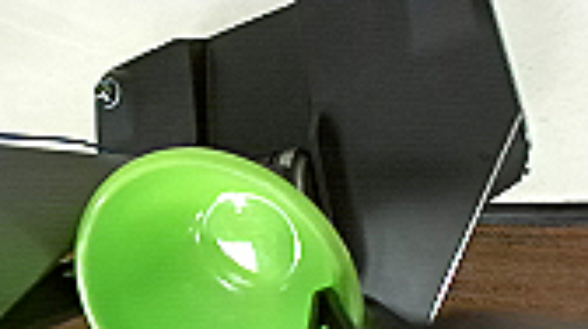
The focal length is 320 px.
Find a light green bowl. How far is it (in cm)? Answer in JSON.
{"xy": [211, 253], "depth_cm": 17.6}
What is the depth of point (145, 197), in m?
0.146
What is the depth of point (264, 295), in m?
0.168
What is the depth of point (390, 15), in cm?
39.6
